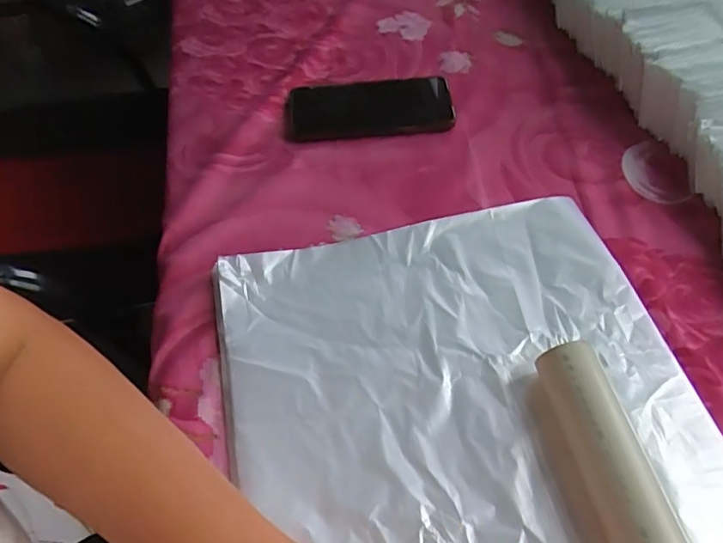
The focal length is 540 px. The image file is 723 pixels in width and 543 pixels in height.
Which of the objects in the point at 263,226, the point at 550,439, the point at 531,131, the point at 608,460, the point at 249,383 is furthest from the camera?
the point at 531,131

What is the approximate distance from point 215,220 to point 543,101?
34.1 cm

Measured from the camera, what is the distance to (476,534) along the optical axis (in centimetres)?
32.0

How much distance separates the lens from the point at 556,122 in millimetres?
522

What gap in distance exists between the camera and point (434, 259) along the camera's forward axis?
1.414ft

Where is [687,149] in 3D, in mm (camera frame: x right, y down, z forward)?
(284, -107, 467)

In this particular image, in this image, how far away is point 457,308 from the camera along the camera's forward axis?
403 millimetres

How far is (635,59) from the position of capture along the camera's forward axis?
1.617ft

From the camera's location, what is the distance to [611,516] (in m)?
0.296

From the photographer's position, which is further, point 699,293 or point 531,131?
point 531,131

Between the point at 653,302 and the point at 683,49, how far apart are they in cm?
23.8

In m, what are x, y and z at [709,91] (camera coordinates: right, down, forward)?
(0.295, -0.152, 0.454)

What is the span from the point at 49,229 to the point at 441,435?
88.1 cm

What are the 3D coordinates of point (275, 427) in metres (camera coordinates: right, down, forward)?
(-0.058, 0.105, 0.361)

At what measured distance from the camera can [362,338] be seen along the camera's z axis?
1.297 ft

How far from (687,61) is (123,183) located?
80.7 cm

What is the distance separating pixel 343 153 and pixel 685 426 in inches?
13.86

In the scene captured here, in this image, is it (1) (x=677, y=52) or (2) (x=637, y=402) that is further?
(1) (x=677, y=52)

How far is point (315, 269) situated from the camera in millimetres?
428

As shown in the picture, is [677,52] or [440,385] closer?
[440,385]

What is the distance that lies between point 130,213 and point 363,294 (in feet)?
2.198

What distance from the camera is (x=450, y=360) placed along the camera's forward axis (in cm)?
38.1

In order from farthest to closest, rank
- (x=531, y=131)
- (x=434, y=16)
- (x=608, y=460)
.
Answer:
1. (x=434, y=16)
2. (x=531, y=131)
3. (x=608, y=460)
